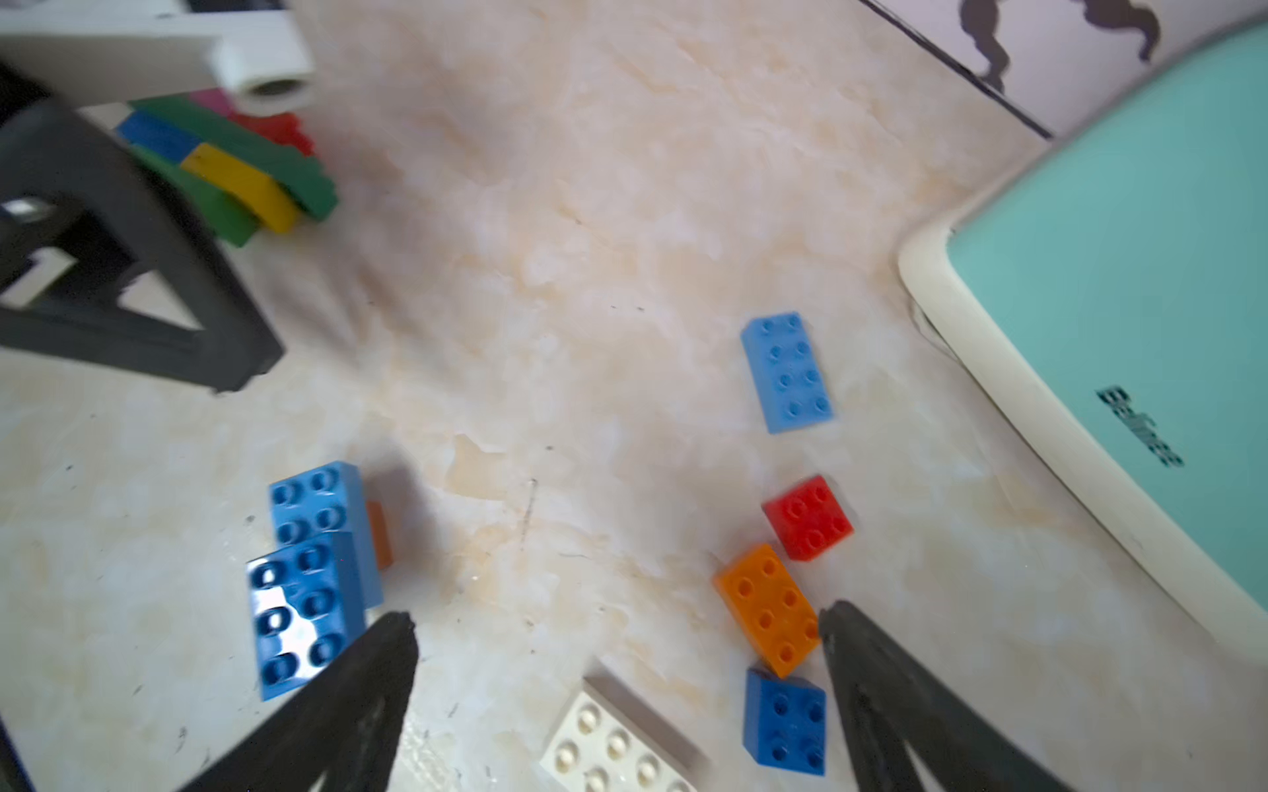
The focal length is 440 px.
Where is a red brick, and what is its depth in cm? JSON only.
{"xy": [807, 517], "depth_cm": 24.0}
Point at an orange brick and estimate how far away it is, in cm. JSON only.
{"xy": [769, 607], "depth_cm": 22.2}
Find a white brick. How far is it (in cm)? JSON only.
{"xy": [615, 751], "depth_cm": 19.8}
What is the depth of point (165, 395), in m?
0.250
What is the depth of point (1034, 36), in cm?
39.8
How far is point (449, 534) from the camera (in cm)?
23.9
